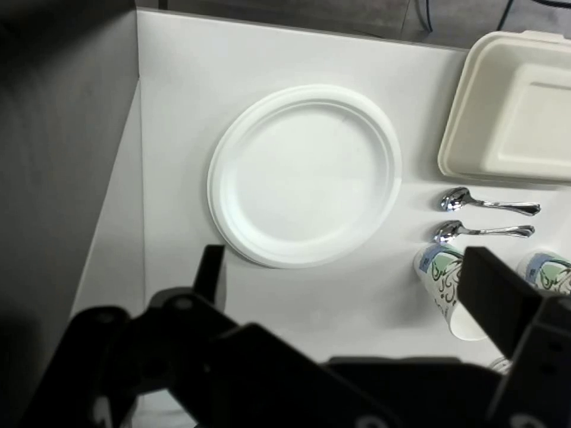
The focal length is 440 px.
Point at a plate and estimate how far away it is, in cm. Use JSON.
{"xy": [310, 172], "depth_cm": 49.4}
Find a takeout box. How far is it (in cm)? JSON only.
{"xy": [559, 119], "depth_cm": 44.5}
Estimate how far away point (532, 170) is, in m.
0.470
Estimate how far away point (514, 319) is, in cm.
12.7
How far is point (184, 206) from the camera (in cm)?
49.1
